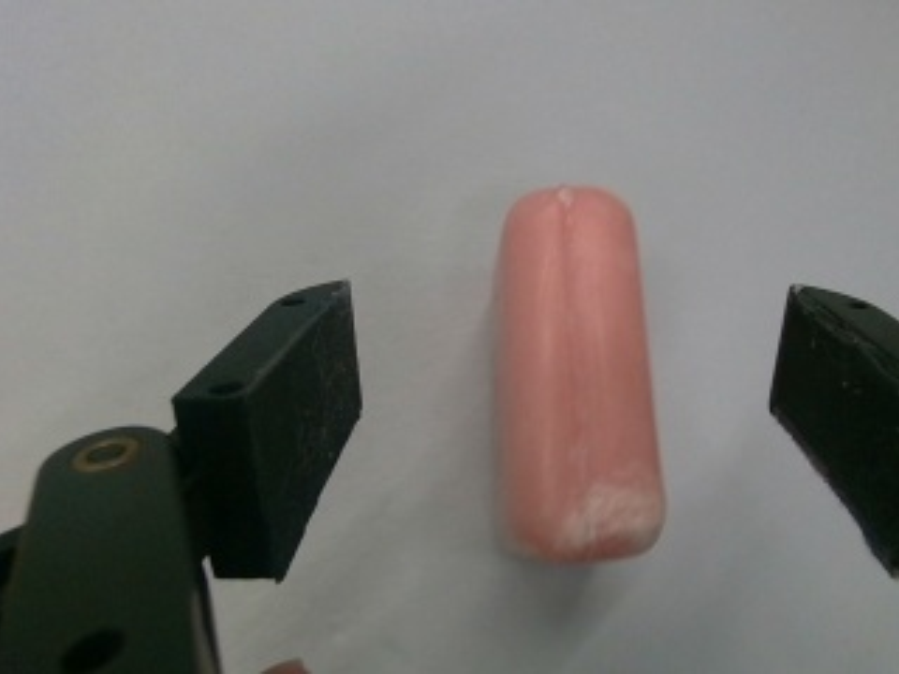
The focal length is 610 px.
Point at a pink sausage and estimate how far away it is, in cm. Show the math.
Location: (577, 391)
Opposite edges: (571, 186), (583, 559)
Span in pixels = sqrt((583 - 571)^2 + (559 - 186)^2) = 373 px
True span ≈ 7.5 cm
Depth = focal length * true span / span in pixels = 610 * 7.5 / 373 = 12.3 cm
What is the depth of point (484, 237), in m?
0.181
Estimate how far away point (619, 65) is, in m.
0.207
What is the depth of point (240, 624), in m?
0.141
